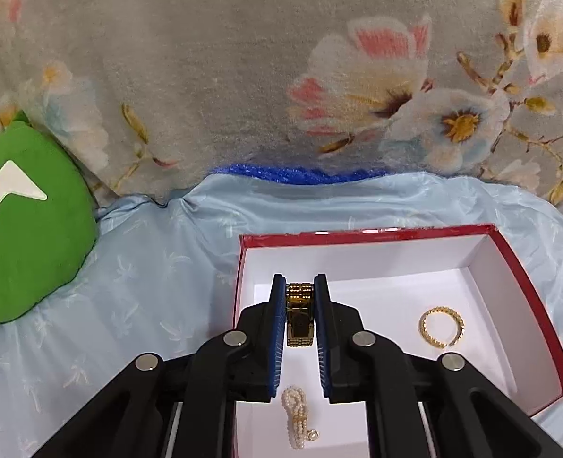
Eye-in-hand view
Question: The surface at (120,175) and the surface at (344,90): distance, in millimeters? Answer in JSON.
Answer: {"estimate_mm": 370}

Question: What depth would a depth sensor at the camera report for the surface at (299,412), in millimeters? Answer in JSON.
Answer: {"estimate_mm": 247}

Question: Quick one: depth of the surface at (50,157), in millimeters? Answer in JSON.
Answer: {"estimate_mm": 348}

